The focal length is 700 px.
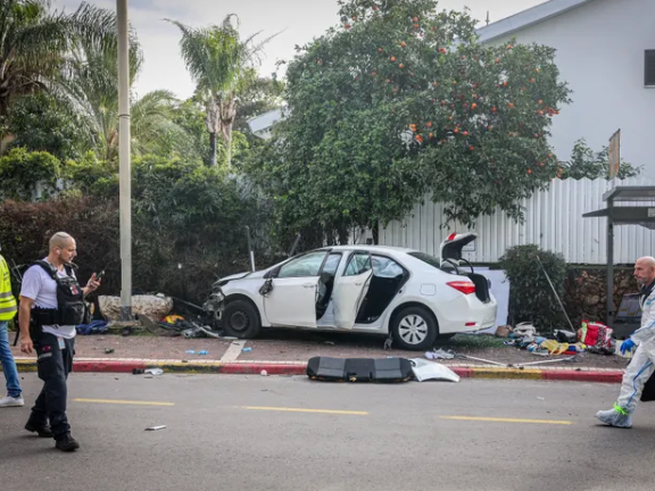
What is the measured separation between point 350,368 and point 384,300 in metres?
1.99

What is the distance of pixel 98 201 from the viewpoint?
1389cm

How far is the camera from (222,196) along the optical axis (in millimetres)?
13915

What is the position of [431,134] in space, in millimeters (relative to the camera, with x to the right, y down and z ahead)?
(1814, -1932, 12214)

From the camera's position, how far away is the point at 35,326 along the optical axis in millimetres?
5704

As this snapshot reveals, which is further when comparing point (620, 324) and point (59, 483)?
point (620, 324)

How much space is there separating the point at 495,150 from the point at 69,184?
31.0 feet

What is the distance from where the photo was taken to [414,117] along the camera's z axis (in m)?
12.4

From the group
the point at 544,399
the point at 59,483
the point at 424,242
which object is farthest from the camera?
the point at 424,242

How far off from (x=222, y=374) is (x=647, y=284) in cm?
539

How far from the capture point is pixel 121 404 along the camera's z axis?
24.0ft

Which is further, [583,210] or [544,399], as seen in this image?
[583,210]

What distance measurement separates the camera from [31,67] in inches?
844

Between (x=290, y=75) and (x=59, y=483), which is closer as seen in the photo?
(x=59, y=483)

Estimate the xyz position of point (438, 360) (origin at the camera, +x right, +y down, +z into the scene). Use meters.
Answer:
(1.53, 1.59, 9.67)

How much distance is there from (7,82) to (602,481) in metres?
21.3

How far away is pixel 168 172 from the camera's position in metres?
14.2

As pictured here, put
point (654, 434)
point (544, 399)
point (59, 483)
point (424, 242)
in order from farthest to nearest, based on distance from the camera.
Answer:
1. point (424, 242)
2. point (544, 399)
3. point (654, 434)
4. point (59, 483)

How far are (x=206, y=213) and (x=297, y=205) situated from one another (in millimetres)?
1844

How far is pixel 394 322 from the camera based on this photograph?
409 inches

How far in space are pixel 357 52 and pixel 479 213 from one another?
380 centimetres

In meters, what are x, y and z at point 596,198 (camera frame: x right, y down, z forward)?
(5.11, -0.90, 13.22)

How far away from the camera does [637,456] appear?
5475mm
